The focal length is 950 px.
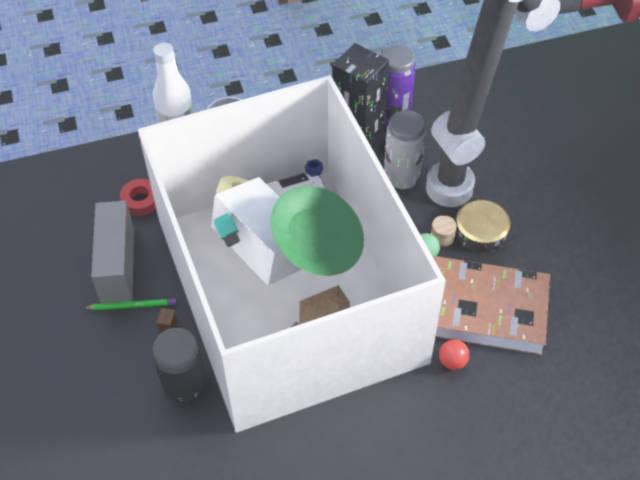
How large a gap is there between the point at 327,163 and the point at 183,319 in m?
0.36

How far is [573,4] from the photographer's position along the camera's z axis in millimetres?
1405

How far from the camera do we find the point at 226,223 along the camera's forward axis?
132.9 centimetres

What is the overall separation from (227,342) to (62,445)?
0.898 ft

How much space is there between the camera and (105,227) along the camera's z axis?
1.45 m

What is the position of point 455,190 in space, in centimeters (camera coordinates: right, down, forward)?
(22.0, -8.0, 153.6)

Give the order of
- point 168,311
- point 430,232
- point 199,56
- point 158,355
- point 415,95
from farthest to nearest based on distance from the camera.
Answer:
point 199,56, point 415,95, point 430,232, point 168,311, point 158,355

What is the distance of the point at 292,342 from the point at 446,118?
0.48m

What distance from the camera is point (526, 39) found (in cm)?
280.5

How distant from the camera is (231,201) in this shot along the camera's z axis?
1.35m

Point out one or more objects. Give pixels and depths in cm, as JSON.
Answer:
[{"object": "box", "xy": [364, 88], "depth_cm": 149.8}]

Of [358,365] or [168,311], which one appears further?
[168,311]

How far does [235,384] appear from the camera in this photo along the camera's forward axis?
1217mm

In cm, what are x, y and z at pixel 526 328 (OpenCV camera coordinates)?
(30.3, 13.0, 138.8)

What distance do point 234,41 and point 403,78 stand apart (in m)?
1.35

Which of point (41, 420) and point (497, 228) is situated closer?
point (41, 420)

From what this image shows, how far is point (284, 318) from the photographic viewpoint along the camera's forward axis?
143.2 cm

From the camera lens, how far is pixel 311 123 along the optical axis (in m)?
1.49
